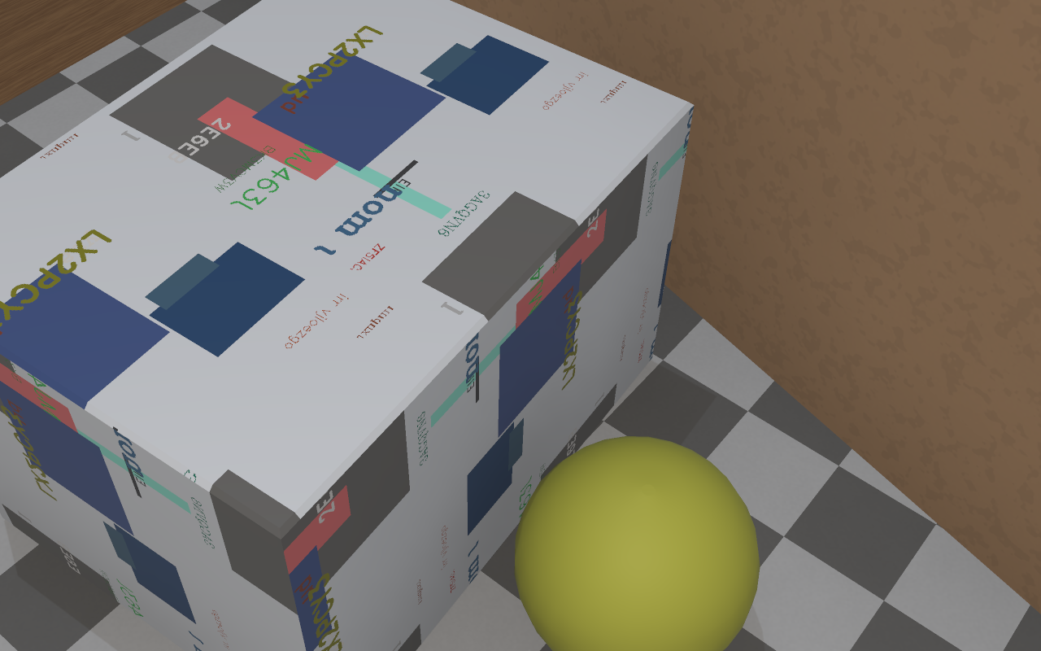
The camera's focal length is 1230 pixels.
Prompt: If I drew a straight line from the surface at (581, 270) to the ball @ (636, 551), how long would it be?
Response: 4.5 cm

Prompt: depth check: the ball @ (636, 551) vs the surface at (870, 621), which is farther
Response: the surface at (870, 621)

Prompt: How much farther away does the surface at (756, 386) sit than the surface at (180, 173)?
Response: 6.2 cm

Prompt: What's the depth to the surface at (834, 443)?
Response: 24.2 cm

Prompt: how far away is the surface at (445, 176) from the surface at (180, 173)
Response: 4.1 cm

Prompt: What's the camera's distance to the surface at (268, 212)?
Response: 18.4 cm

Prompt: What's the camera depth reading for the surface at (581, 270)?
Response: 19.5 cm

